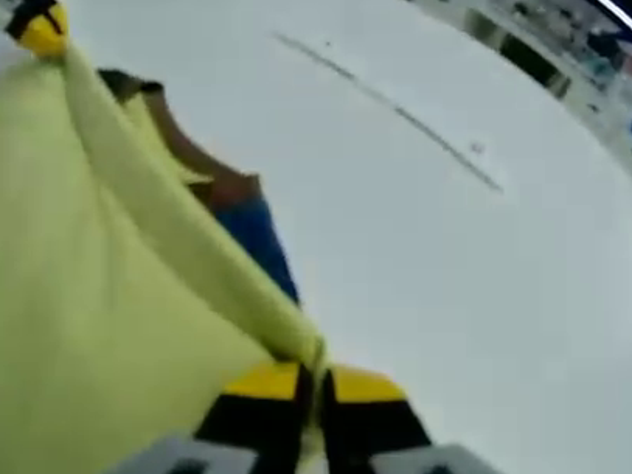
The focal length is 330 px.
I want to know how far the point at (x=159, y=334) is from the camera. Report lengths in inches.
Approximately 4.4in.
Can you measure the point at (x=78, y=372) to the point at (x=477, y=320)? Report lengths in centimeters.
Close to 19.7cm.
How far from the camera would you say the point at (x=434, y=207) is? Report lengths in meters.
Estimated at 0.213m.
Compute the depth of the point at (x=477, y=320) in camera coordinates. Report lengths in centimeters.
16.8cm, roughly.
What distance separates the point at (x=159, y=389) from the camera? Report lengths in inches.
The depth is 3.9in.
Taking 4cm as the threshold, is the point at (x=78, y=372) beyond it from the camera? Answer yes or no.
Yes.
